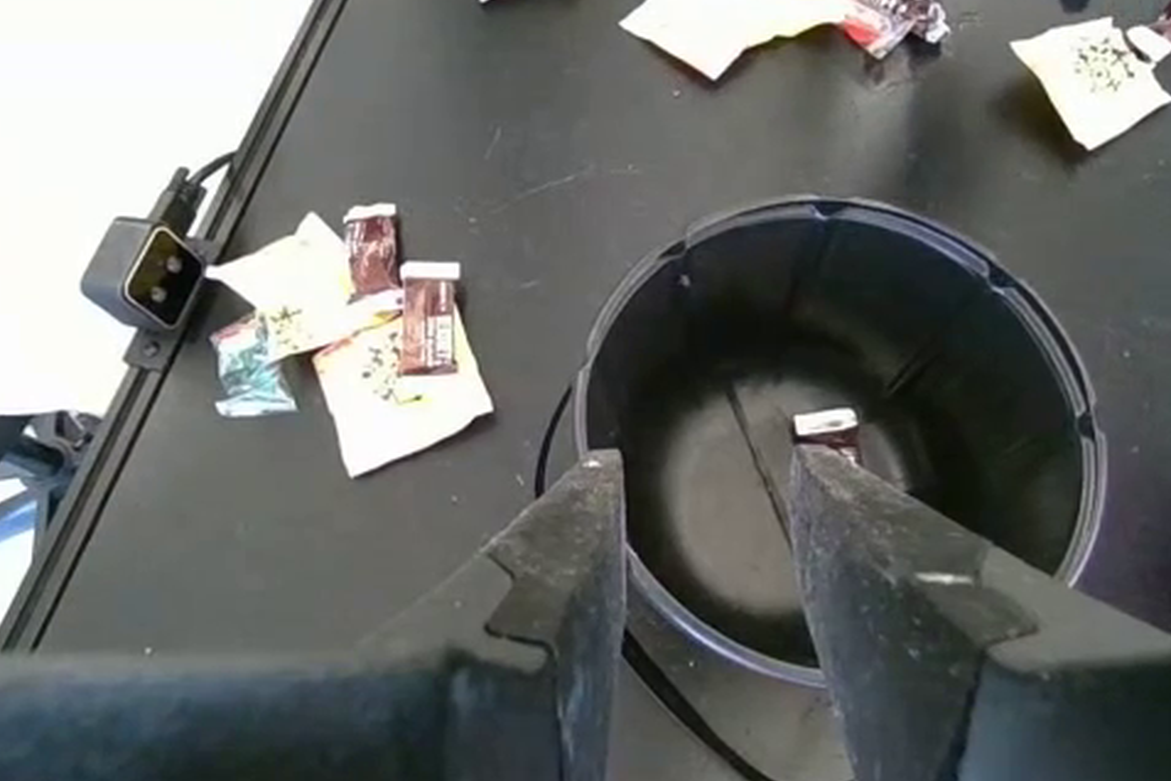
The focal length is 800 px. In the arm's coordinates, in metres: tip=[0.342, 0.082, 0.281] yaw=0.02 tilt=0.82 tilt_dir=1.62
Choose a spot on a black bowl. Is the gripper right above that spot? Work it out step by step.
Black bowl: at (828, 291)
Spot straight below the gripper: (675, 638)
Error right in the image ≈ 0.073 m
Error up in the image ≈ 0.157 m
Image right, in the arm's axes = (cos(yaw), sin(yaw)) = (cos(0.02), sin(0.02)) = (1.000, 0.020)
Image up, in the arm's axes = (-sin(yaw), cos(yaw)) = (-0.020, 1.000)
Move = error right × image right + error up × image up = 0.073 × (1.000, 0.020) + 0.157 × (-0.020, 1.000) = (0.070, 0.158) m
Target = tip + move = (0.342, 0.082) + (0.070, 0.158) = (0.412, 0.240) m
Distance to move = √(0.070² + 0.158²) = 0.173 m
Lined up (within 0.02 m)? 0.173 ≥ 0.02, so no
